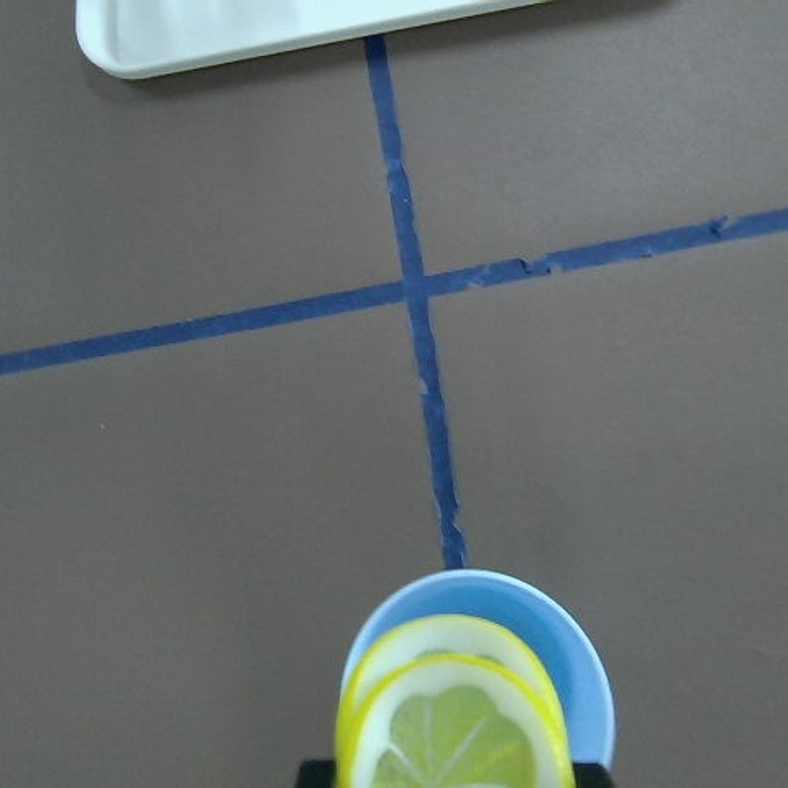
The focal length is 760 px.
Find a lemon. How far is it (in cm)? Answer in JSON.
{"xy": [448, 721], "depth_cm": 14.9}
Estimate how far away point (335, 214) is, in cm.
34.9
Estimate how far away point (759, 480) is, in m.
0.294
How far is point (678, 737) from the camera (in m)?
0.280
